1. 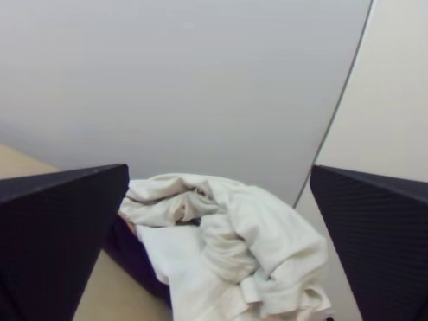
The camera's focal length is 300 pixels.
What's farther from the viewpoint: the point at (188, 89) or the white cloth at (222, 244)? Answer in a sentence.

The point at (188, 89) sits farther back.

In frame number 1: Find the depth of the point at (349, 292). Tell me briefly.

About 45.0 inches from the camera.

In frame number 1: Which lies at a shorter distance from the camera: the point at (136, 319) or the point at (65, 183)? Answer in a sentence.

It's the point at (65, 183).

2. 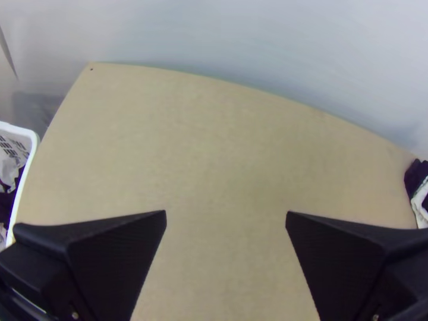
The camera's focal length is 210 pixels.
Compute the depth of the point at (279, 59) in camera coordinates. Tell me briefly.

Estimated at 15.5 inches.

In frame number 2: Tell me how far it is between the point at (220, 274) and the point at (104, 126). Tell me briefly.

About 12.8 inches, straight-line.

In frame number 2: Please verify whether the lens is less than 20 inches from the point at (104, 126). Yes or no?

yes

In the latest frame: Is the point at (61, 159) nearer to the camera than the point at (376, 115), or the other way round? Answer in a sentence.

The point at (61, 159) is the nearer one.

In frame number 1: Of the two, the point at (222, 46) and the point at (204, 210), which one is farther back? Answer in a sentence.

The point at (222, 46) is the farther one.

